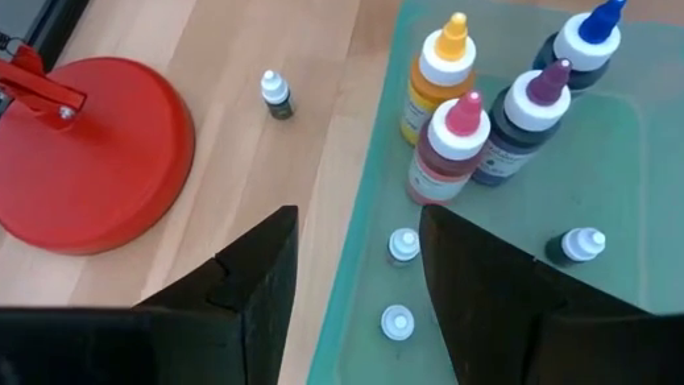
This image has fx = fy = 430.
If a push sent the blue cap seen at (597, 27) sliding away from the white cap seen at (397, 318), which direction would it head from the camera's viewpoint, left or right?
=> right
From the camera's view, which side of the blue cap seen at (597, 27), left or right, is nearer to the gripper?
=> left
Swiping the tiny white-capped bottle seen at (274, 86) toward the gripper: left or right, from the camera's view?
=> right
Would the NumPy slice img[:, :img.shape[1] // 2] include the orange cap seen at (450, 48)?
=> no
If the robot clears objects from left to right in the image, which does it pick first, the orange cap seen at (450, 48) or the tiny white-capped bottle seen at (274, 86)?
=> the tiny white-capped bottle
